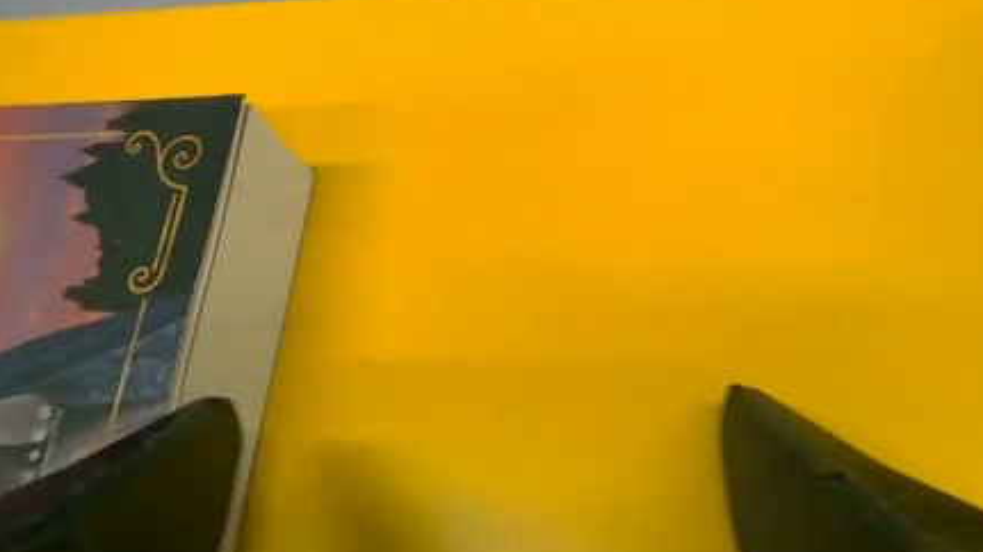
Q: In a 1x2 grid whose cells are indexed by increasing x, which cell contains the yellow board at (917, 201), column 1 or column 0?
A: column 1
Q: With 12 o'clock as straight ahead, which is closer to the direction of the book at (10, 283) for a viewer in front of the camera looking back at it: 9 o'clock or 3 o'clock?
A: 3 o'clock
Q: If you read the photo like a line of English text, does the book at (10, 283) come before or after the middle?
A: before
